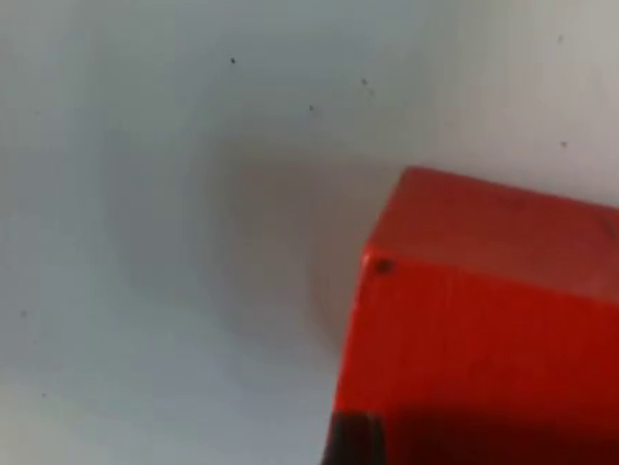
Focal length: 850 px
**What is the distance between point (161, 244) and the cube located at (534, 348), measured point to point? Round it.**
9 centimeters

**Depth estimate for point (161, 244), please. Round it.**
17 centimeters

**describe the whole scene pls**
A glossy red block-shaped object fills the lower right, with a dark mark near one corner and a dark shape at the bottom edge. The rest is a pale whitish-grey surface with scattered dark specks and a soft shadow beside the block. The image is quite blurry.

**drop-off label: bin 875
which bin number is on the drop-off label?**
bin 875

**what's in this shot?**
A blurry close-up of a red block-like object on a pale, speckled surface.

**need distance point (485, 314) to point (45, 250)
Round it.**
10 centimeters

